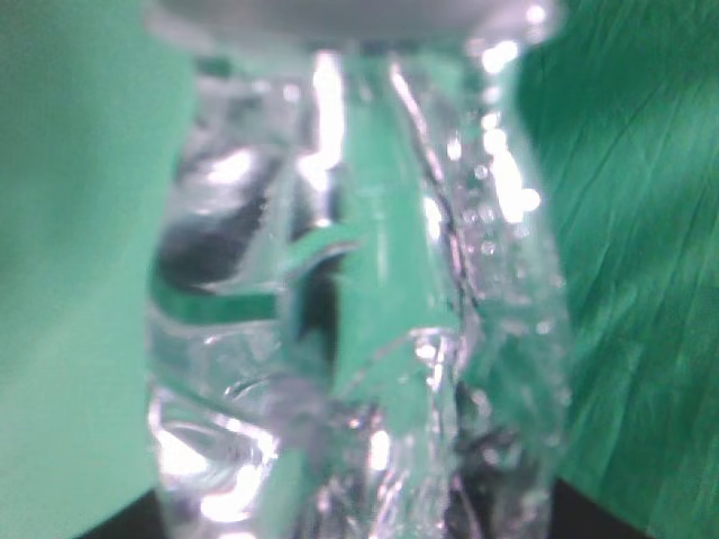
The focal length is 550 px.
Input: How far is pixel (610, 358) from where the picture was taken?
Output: 14.4 in
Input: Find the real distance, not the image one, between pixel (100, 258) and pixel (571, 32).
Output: 14.8 in
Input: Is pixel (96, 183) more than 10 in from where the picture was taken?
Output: nope
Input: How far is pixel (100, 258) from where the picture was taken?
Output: 7.5 in
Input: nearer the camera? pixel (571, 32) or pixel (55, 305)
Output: pixel (55, 305)
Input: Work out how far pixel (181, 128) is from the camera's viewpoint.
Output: 8.3 in
